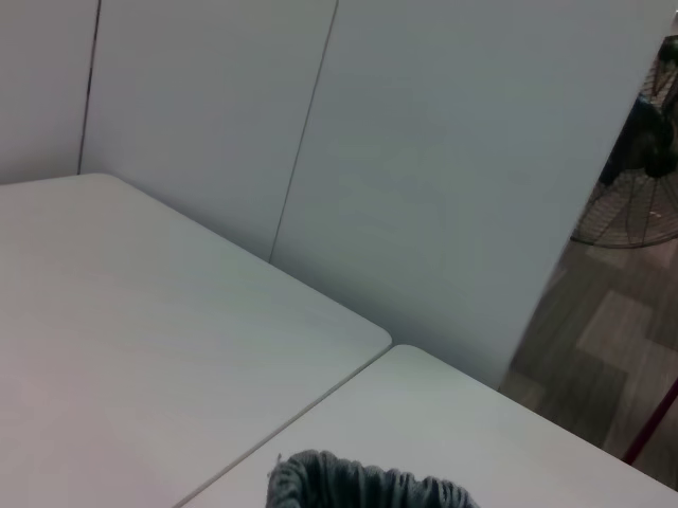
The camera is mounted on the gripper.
**Question:** Can you tell if point <202, 40> is closer to the camera than point <127, 280>? (Y/N)
**Answer:** N

**Question:** What depth would a depth sensor at the camera report for point <243, 201>?
**Answer:** 98.2 cm

**Question:** If I drew a straight line from point <60, 183> to point <127, 280>, how long would it be?
**Answer:** 29.5 cm

**Question:** How far away does point <524, 484> sit from the point where this was shot?
**Answer:** 66.7 cm

**Question:** Verify: point <563, 294> has smaller depth from the camera than point <60, 183>. (Y/N)
**Answer:** N

